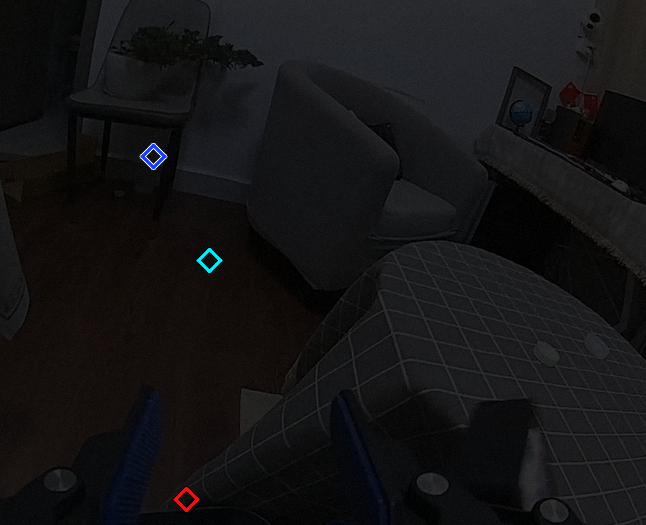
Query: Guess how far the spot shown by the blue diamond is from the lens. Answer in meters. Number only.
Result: 1.68
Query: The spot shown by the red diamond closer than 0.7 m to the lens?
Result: Yes.
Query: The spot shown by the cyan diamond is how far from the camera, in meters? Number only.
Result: 1.37
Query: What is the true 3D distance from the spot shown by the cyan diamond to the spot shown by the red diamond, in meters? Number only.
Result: 1.02
